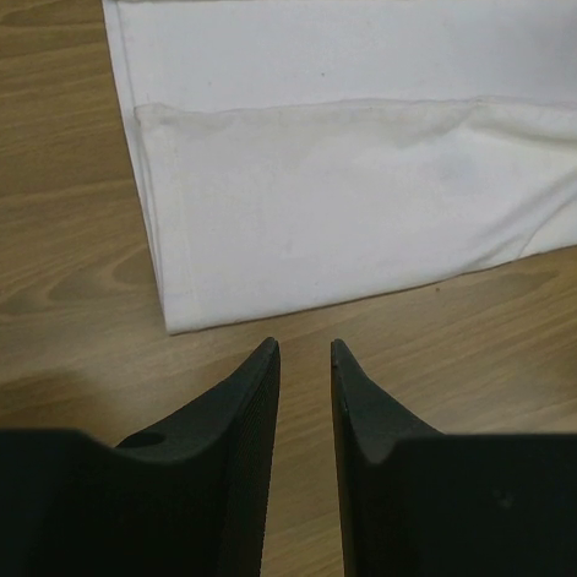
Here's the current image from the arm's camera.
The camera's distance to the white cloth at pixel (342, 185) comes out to 308 millimeters.
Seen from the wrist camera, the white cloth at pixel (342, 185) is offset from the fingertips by 19 millimeters to the right.
